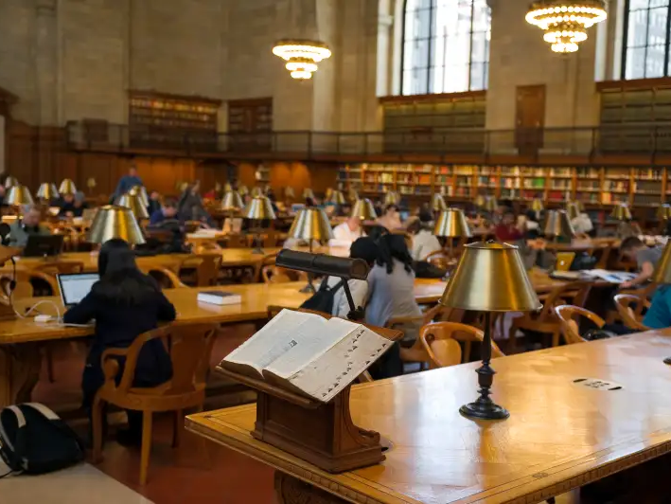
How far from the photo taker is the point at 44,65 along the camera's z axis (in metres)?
20.2

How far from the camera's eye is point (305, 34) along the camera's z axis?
22.0m

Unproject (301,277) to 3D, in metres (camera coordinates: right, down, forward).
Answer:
(-0.28, 0.20, 6.92)

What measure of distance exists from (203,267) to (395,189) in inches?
543

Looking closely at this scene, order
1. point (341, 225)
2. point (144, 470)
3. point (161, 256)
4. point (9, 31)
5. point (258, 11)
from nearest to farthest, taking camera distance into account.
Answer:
point (144, 470) → point (161, 256) → point (341, 225) → point (9, 31) → point (258, 11)

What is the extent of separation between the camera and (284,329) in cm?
220

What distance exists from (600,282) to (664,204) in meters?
8.28

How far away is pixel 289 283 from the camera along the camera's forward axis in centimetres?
628

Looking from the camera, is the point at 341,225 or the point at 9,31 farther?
the point at 9,31

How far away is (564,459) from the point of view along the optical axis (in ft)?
7.51

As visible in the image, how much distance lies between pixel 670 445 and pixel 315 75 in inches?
797

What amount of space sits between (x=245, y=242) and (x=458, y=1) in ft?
44.4

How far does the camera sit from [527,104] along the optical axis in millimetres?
18684

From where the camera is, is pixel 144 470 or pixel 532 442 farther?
pixel 144 470

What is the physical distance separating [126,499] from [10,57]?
59.4ft

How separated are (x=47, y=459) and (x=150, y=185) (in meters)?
18.5

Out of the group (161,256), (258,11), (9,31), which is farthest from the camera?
(258,11)

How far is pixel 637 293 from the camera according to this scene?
6.29 metres

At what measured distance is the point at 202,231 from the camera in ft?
33.6

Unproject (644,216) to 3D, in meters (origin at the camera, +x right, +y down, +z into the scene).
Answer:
(5.81, -0.67, 16.12)

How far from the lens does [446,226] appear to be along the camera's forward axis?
6.63 m

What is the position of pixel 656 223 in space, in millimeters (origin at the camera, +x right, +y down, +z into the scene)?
(5999, -540, 16051)

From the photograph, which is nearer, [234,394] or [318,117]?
[234,394]
